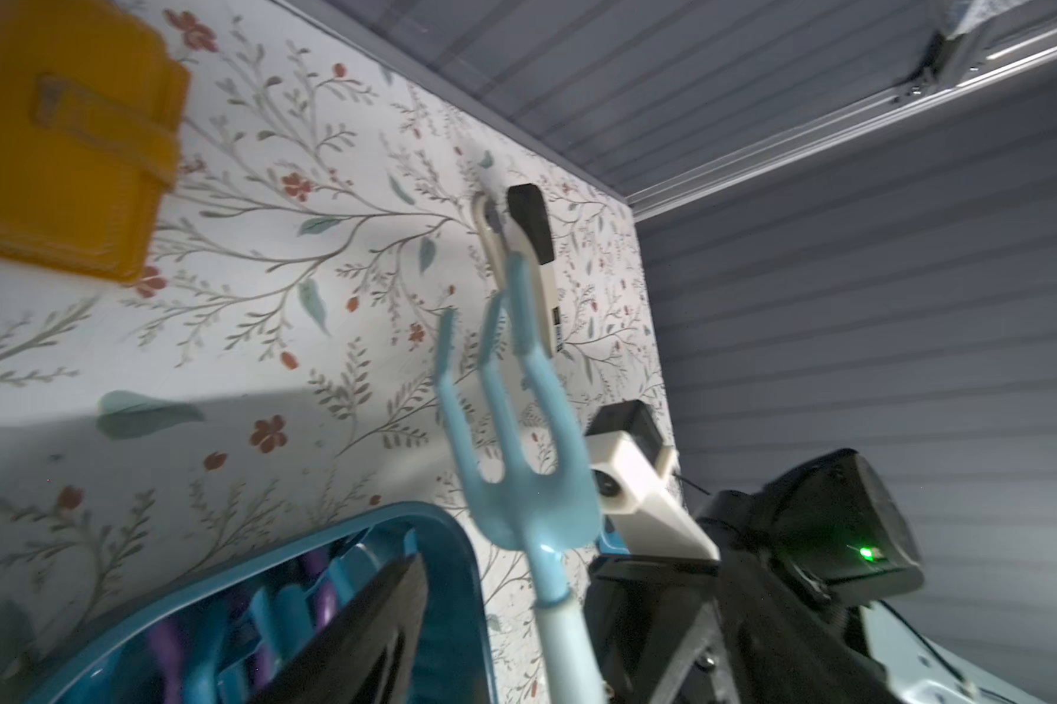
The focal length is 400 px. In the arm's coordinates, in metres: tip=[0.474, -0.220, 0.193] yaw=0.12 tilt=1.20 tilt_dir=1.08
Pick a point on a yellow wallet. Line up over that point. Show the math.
Yellow wallet: at (96, 88)
Where the gripper would land: (256, 552)
Gap right in the picture ~ -0.104 m
Gap up in the picture ~ 0.156 m
Picture right, in the arm's axes = (cos(yaw), sin(yaw)) = (cos(0.12), sin(0.12)) = (0.993, 0.120)
Picture up, in the arm's axes = (-sin(yaw), cos(yaw)) = (-0.120, 0.993)
Move = gap right * picture right + gap up * picture up = -0.104 * (0.993, 0.120) + 0.156 * (-0.120, 0.993) = (-0.122, 0.142) m
Goal = tip + move = (0.474, -0.220) + (-0.122, 0.142) = (0.352, -0.078) m
Length of the move = sqrt((-0.122)**2 + 0.142**2) = 0.187 m
Lined up before the move (within 0.02 m)? 0.187 >= 0.02, so no
